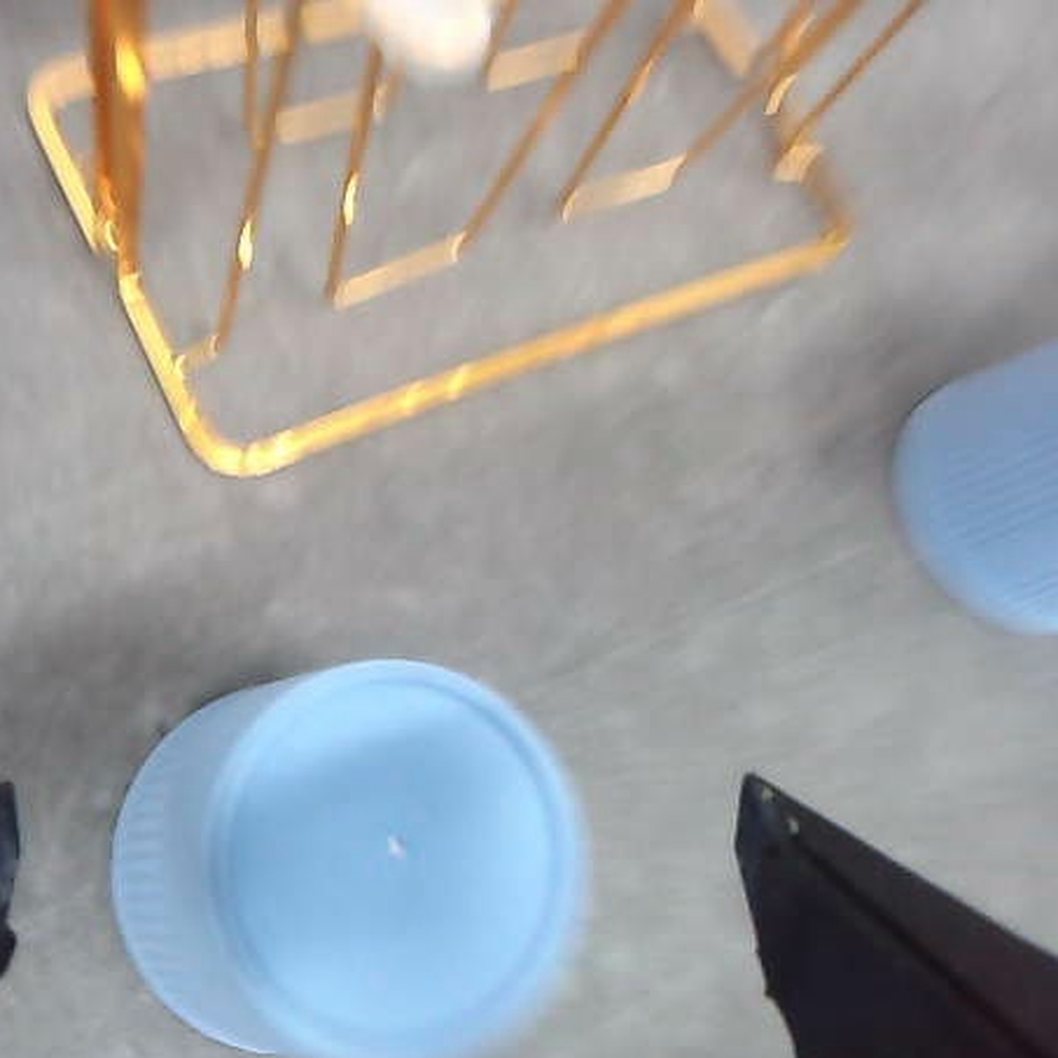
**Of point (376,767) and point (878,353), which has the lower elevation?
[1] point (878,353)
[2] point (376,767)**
1

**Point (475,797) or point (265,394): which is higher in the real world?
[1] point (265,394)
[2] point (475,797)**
2

